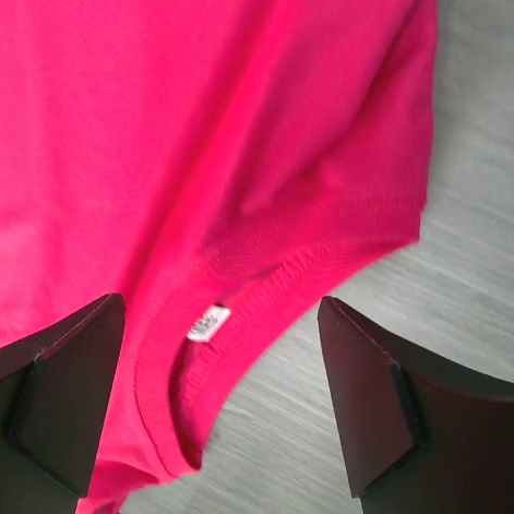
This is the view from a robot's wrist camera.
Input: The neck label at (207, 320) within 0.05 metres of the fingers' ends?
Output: no
